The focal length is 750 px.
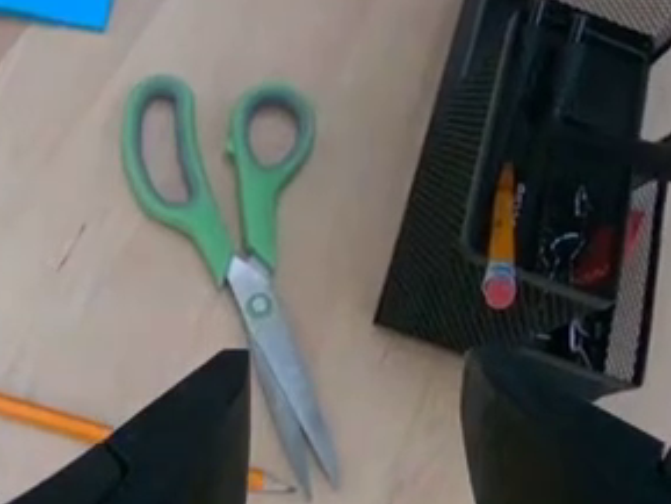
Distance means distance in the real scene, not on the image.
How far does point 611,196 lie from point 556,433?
0.281 metres

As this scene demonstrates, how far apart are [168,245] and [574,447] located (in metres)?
0.266

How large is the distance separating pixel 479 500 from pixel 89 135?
0.279 m

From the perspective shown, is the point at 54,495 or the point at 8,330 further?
the point at 8,330

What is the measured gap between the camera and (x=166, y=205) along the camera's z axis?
32.2cm

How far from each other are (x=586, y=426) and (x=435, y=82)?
323mm

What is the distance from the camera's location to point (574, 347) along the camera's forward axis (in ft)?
1.049

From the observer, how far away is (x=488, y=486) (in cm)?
9.5

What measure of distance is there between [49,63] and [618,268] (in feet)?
0.872

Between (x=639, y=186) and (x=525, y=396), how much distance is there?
0.293 metres

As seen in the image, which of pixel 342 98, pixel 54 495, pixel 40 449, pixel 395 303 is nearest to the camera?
pixel 54 495

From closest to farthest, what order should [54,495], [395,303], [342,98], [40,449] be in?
1. [54,495]
2. [40,449]
3. [395,303]
4. [342,98]

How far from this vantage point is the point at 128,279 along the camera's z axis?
31.3 cm

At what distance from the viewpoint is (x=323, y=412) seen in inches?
12.37

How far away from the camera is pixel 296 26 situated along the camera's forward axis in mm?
378

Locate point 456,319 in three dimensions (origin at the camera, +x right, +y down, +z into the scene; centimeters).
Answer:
(4.8, 2.7, 30.7)

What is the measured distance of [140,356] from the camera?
303 millimetres

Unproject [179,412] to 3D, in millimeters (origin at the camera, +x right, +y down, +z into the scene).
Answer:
(-17, 18, 81)

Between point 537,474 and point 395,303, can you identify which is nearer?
point 537,474

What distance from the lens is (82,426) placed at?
28.5cm

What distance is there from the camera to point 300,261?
1.098 feet

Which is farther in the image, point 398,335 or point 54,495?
point 398,335

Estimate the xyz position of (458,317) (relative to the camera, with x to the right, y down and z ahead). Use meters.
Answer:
(0.048, 0.026, 0.305)
